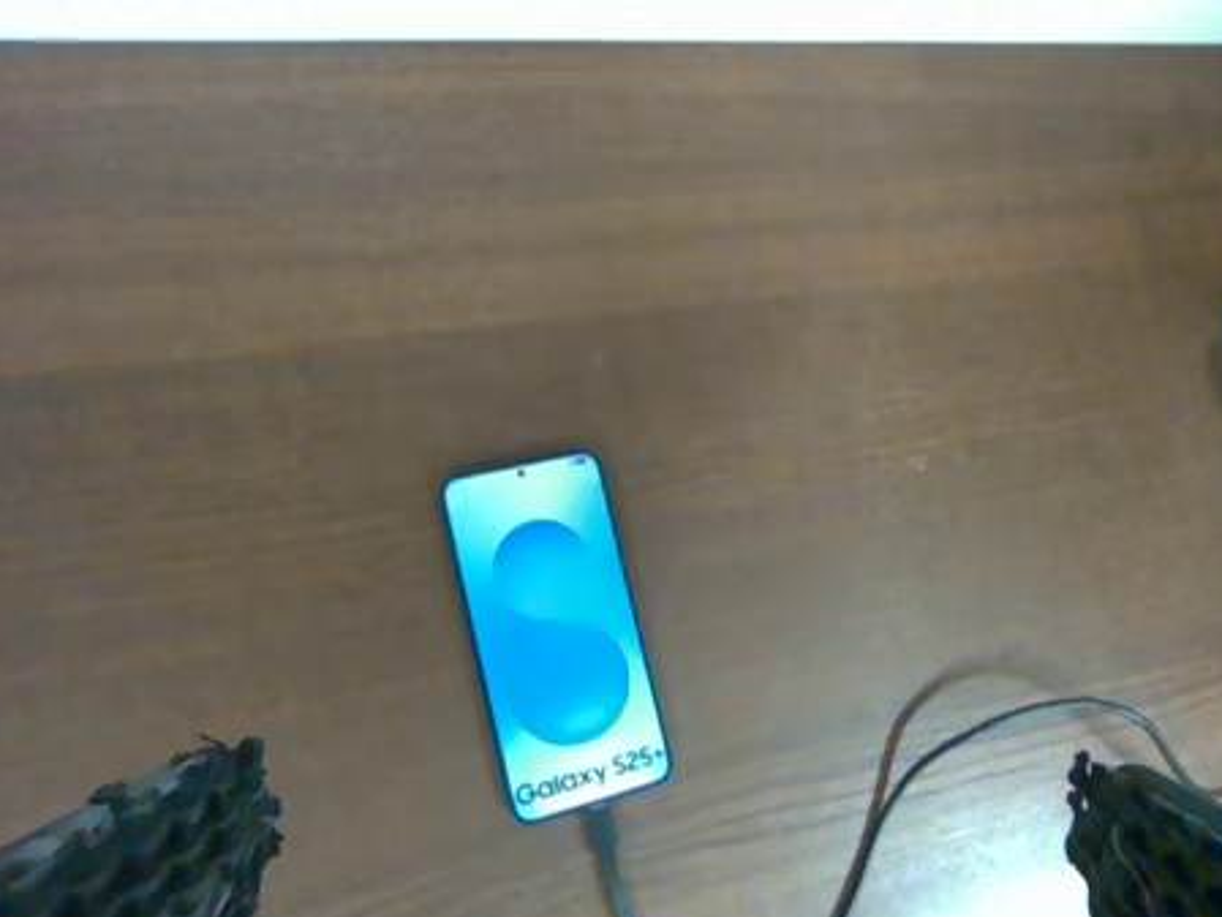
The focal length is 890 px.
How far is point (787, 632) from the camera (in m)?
0.45
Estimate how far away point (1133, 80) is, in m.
0.58
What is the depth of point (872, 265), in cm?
49.7
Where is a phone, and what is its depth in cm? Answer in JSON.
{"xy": [575, 719], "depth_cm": 40.1}
